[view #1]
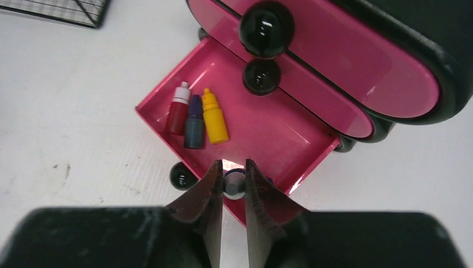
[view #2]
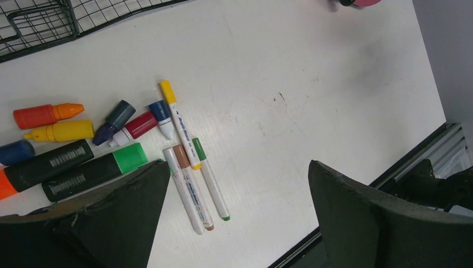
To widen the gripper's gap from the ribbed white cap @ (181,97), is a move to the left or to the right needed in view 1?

right

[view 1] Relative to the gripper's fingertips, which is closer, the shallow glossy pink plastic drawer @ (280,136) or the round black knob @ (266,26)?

the round black knob

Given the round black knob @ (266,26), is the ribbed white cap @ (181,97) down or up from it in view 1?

down

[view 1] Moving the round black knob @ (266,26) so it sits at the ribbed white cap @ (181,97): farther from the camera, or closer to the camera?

farther

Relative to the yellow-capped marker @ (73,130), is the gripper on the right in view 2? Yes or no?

yes

